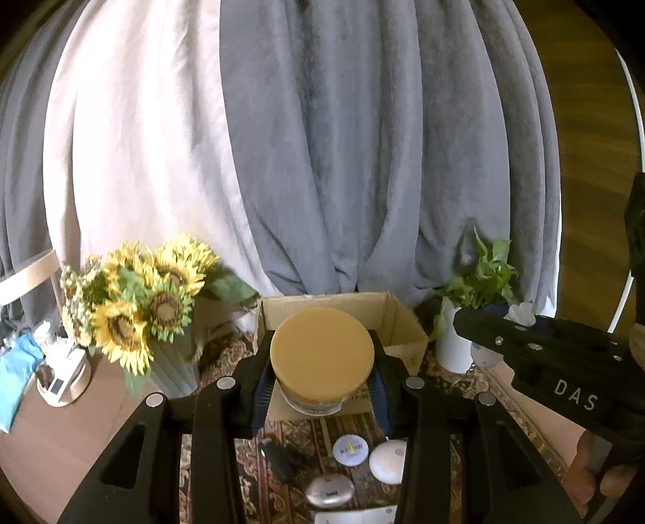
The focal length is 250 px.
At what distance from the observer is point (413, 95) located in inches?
11.67

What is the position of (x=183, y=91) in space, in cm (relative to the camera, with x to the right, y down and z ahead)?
(-22.3, -29.7, 27.6)

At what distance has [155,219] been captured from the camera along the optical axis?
38.1 centimetres

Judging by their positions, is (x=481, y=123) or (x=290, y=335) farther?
(x=481, y=123)

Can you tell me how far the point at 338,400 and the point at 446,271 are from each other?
0.527 meters

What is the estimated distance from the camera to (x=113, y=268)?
249 millimetres

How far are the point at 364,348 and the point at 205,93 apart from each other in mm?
485

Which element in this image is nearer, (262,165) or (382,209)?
(262,165)

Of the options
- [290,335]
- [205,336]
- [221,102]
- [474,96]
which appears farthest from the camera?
[205,336]

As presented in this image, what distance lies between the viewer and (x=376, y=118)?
1.232ft

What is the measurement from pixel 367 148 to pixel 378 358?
412mm

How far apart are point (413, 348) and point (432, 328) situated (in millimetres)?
274

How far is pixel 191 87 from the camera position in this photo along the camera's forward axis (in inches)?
11.23

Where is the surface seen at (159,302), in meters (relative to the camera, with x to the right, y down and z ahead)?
(-0.191, 0.034, 0.249)

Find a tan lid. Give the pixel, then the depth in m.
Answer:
[321,348], 0.088 m

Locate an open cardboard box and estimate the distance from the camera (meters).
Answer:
(403,319), 0.383 meters

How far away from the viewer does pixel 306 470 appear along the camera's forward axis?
0.261 metres

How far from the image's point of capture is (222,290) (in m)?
0.393

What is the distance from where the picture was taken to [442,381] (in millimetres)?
403
